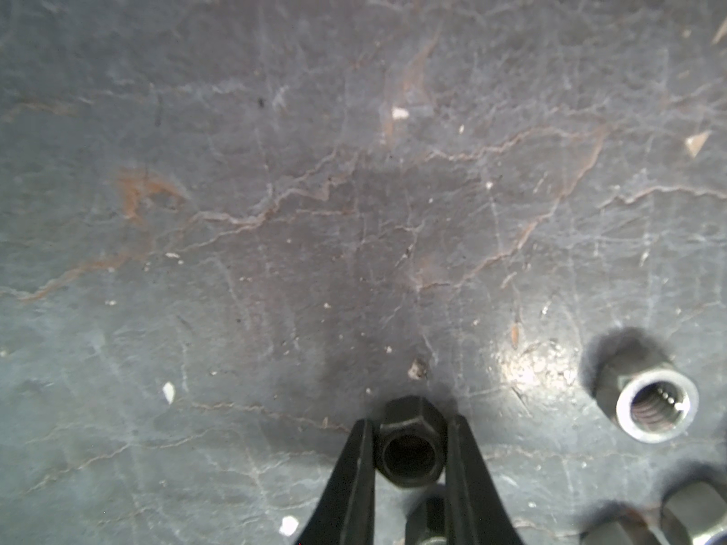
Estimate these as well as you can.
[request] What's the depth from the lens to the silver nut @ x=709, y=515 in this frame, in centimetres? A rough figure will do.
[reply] 9 cm
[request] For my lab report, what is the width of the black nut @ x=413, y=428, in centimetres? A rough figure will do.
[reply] 2 cm
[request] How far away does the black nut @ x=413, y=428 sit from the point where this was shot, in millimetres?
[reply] 87 mm
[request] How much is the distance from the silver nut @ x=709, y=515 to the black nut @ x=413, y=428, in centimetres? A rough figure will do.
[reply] 9 cm
